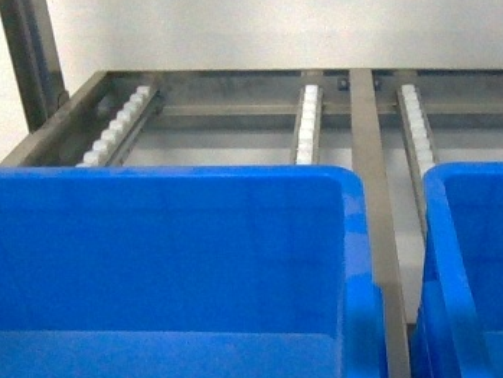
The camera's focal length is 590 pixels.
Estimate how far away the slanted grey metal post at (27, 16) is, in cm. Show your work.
Actual span ≈ 6.5 cm
Opposite edges: (3, 23), (48, 12)
Apparent span = sqrt((48 - 3)^2 + (23 - 12)^2) = 46 px
Depth = focal length * actual span / apparent span = 590 * 6.5 / 46 = 83.4 cm
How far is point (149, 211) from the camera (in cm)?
41.7
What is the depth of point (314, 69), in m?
1.009
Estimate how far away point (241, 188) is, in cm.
40.4
